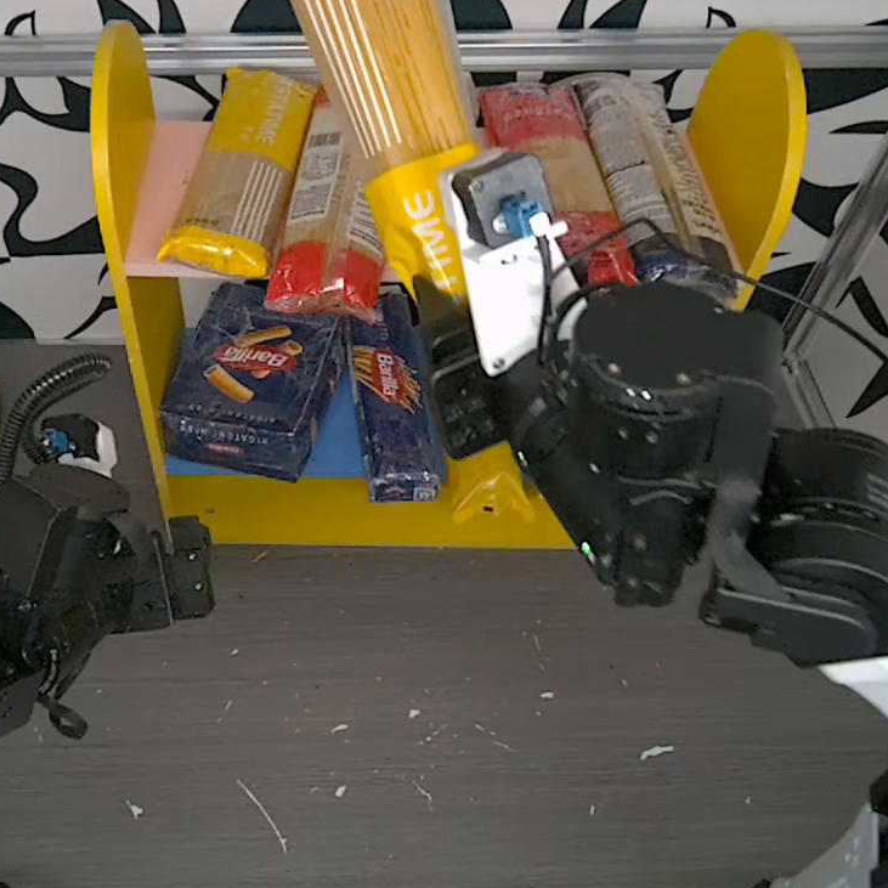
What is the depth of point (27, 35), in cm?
95.3
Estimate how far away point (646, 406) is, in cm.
30.4
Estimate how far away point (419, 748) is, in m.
0.890
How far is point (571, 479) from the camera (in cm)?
37.3
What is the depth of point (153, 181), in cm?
78.5
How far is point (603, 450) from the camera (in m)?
0.332
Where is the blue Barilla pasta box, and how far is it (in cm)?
(247, 382), 91.3 cm
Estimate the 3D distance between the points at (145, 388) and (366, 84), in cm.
43.3
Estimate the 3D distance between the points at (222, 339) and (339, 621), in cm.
31.9
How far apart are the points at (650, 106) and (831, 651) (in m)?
0.629
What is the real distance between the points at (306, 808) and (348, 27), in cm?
66.9
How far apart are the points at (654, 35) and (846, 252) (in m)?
0.399
